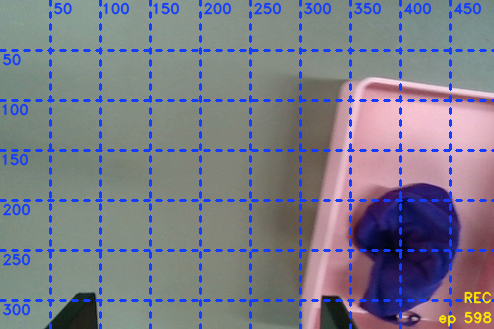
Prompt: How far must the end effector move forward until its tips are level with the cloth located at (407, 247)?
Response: About 26.3 cm.

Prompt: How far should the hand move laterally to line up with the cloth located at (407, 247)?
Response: Right 20.7 cm.

